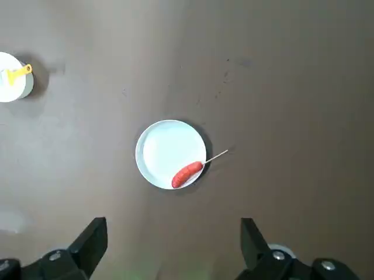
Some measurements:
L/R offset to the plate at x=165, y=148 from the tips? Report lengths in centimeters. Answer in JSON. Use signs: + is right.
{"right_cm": -4.9}
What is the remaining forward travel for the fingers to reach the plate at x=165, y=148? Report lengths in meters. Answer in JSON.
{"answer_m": 0.438}
